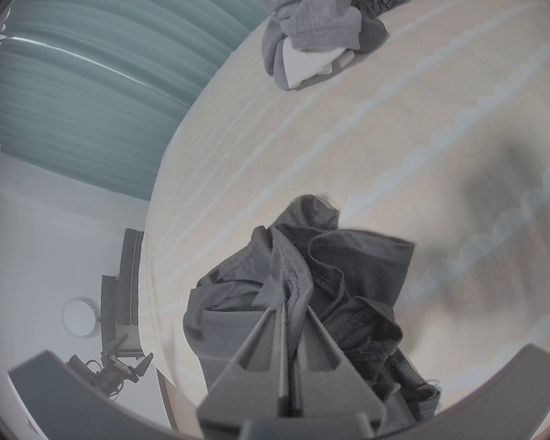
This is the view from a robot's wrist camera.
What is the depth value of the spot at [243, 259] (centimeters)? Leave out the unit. 18.8
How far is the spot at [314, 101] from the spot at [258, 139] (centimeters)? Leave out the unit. 10.3
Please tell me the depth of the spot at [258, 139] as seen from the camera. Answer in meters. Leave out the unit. 0.254
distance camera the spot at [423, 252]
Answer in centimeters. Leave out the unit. 9.2
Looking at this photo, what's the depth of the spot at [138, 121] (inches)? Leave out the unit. 48.2
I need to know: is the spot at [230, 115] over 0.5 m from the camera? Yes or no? no
